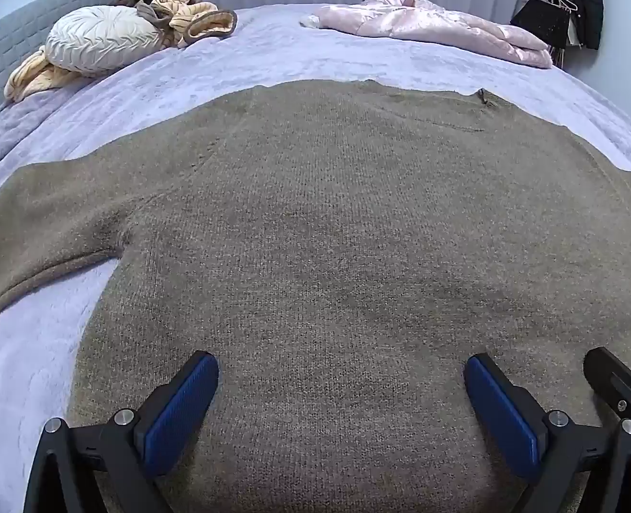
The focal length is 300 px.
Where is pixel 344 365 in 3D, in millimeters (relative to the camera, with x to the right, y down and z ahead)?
(10, 39, 101)

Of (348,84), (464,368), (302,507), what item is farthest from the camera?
(348,84)

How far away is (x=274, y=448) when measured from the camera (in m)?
0.086

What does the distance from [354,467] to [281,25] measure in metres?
0.764

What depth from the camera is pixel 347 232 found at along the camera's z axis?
5.07 inches

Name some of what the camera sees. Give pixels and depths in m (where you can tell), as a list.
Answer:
- lavender bedspread (223,67): 0.299 m
- grey padded headboard (6,39)

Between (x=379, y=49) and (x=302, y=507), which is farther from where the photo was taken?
(x=379, y=49)

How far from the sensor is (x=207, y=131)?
18.5cm

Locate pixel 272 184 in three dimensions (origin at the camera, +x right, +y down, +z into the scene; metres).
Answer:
(-0.022, -0.037, 0.147)

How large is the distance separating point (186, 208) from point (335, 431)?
0.402 ft

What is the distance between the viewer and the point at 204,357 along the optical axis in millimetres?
99

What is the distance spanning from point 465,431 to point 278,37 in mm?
576

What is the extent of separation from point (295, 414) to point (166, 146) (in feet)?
0.608

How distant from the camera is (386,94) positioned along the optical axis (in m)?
0.207

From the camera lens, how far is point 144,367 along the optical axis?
98 millimetres

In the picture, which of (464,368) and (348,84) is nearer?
(464,368)

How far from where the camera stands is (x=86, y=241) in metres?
0.129

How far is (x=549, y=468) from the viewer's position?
0.129 feet
